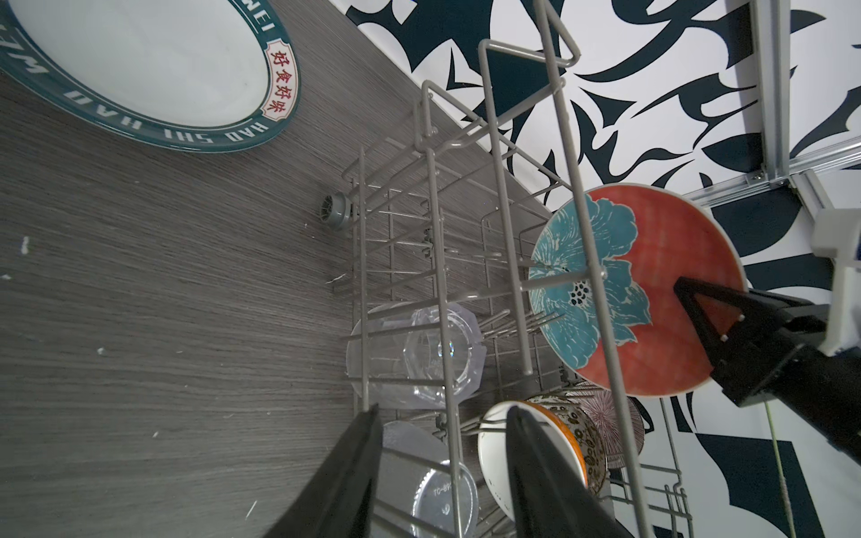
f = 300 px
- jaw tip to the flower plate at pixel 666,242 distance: 34 centimetres
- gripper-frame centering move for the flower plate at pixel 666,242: right by 24 centimetres, then down by 4 centimetres
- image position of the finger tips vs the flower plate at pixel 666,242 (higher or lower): lower
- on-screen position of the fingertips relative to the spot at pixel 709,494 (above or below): above
